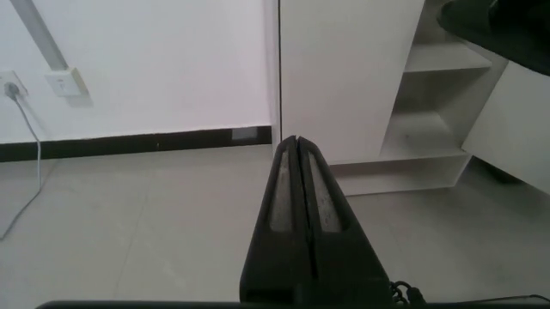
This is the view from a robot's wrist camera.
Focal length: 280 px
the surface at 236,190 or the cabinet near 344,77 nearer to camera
the cabinet near 344,77
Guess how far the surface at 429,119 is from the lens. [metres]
I'd estimate 0.701 m.
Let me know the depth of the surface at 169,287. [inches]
21.6 in.
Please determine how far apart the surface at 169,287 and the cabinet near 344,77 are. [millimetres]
About 513 mm apart.
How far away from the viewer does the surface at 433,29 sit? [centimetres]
The depth is 65.2 cm.
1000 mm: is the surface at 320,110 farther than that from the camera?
No.
